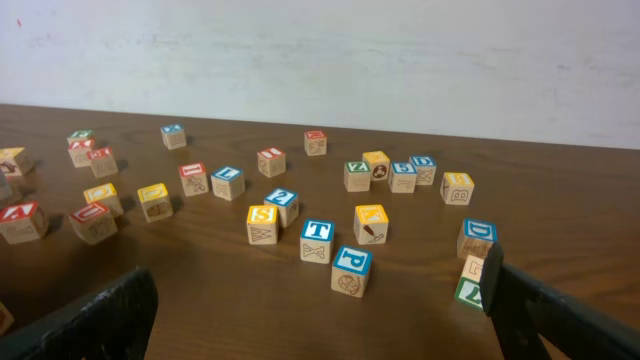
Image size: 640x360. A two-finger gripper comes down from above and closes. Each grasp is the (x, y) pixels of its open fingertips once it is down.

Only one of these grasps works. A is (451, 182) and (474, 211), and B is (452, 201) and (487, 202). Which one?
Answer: A

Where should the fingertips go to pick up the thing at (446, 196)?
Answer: [[434, 182], [476, 210]]

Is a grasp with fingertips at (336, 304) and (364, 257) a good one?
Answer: Yes

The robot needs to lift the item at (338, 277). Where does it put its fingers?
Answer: [[314, 270], [388, 291]]

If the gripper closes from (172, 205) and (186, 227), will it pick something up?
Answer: No

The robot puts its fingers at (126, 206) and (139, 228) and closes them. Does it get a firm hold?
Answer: No

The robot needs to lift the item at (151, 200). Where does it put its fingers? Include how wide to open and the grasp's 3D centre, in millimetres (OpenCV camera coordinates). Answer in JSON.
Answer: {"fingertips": [[134, 215], [179, 202]], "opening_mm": 51, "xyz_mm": [-190, 36, 385]}

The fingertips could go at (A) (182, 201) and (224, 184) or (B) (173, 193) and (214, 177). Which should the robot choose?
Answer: B

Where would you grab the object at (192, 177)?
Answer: [[174, 189], [215, 181]]

